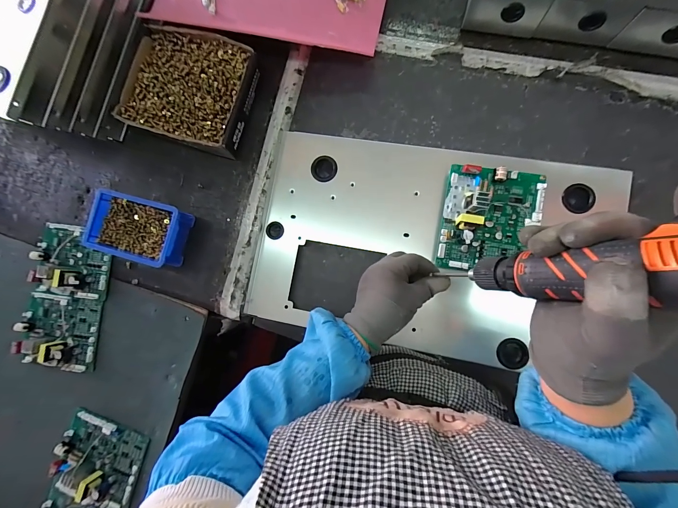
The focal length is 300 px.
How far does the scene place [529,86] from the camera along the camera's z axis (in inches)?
18.52

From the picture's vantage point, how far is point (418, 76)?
493 millimetres

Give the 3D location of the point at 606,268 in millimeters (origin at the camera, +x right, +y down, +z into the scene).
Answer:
(148, 8, 166)

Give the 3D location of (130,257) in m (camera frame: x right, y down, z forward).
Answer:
(-0.332, 0.005, 0.480)

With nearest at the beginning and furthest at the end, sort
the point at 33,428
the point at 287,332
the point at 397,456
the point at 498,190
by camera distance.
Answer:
the point at 397,456
the point at 498,190
the point at 287,332
the point at 33,428

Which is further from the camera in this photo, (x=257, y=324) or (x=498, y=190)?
(x=257, y=324)

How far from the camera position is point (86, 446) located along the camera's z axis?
1.679 feet

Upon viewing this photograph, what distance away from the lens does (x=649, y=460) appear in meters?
0.209

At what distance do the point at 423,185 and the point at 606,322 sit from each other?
1.059ft

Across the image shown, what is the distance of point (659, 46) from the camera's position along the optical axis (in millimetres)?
450

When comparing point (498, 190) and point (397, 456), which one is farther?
point (498, 190)

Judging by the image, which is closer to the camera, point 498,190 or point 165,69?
point 498,190

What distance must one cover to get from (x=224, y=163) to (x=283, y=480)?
0.469 m

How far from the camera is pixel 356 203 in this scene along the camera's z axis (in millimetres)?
474

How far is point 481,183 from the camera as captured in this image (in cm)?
42.4

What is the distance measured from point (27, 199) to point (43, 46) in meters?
0.275

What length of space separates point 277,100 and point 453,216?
35.9cm

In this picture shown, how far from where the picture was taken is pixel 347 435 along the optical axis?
20.4cm

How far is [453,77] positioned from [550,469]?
20.38 inches

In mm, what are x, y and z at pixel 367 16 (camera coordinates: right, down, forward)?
(46, -385, 487)

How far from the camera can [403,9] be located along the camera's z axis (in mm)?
505

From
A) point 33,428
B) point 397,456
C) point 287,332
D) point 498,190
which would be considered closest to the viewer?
point 397,456

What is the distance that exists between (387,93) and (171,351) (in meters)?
0.560
